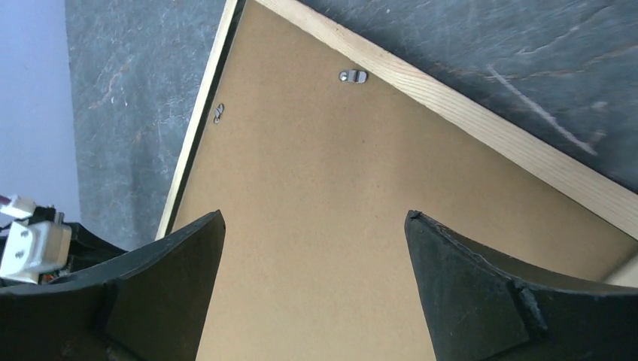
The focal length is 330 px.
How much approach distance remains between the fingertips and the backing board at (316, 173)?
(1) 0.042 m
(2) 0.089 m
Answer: 2
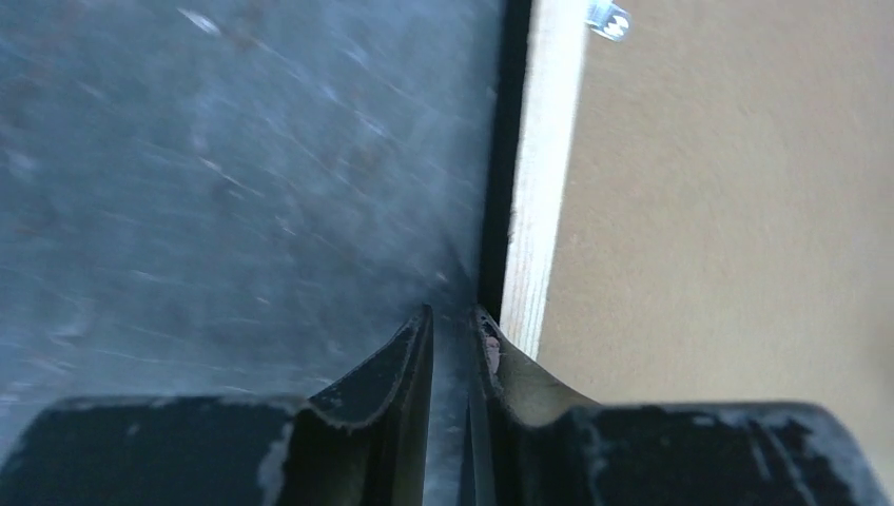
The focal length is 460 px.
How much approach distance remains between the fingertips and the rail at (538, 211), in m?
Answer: 0.016 m.
